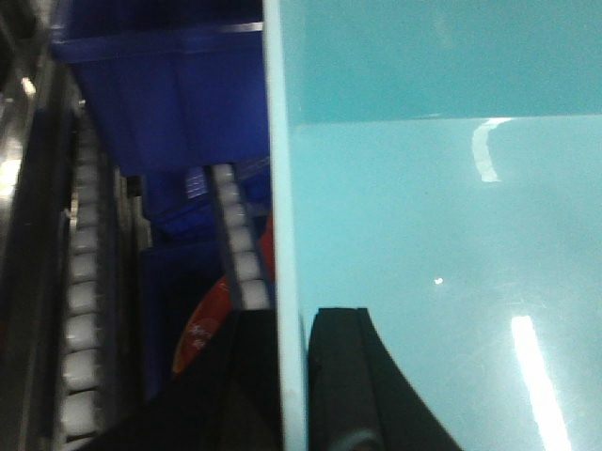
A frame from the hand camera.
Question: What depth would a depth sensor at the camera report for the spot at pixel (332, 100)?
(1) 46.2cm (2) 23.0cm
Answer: 2

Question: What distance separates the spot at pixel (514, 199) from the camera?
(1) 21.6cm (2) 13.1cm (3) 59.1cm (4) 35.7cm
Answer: 1

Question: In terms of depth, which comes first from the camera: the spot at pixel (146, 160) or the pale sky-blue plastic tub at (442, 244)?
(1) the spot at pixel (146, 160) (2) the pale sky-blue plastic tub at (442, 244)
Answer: 2

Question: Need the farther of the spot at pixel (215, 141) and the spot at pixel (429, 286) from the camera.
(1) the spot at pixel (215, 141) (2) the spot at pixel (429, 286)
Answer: 1

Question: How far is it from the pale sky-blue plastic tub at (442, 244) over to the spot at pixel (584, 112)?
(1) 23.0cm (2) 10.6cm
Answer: 2

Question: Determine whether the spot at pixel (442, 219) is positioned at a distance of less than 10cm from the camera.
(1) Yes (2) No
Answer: 2

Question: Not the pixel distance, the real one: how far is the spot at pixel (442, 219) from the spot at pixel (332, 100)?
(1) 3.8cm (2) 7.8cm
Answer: 2

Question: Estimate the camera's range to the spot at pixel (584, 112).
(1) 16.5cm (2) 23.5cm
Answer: 2

